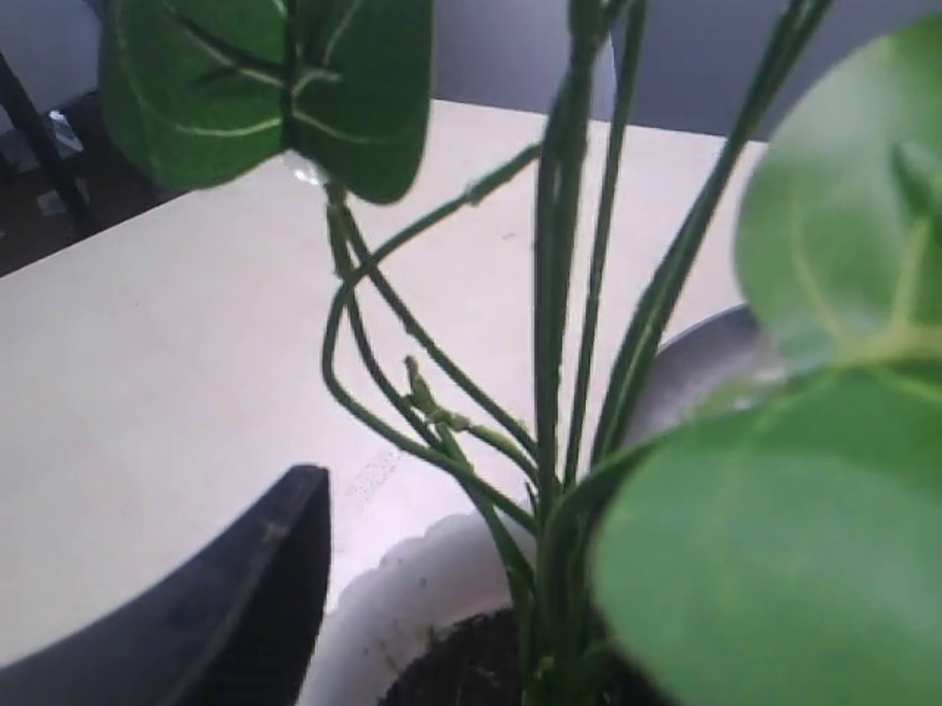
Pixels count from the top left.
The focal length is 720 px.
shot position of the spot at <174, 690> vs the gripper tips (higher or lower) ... Lower
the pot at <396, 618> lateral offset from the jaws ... Left by 0.7 inches
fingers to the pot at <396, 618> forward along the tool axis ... 2.0 inches
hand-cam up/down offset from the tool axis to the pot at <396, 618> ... Down by 2.7 inches
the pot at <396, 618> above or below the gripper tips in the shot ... Below
